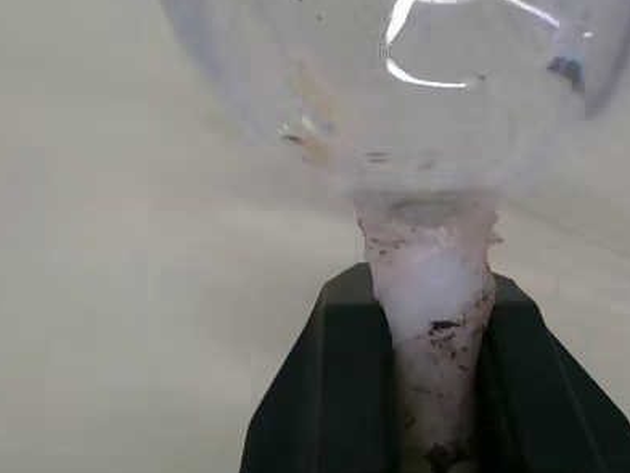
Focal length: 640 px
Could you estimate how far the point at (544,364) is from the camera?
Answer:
0.067 meters.
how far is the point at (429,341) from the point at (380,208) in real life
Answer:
0.018 meters.
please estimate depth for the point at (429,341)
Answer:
0.070 meters.
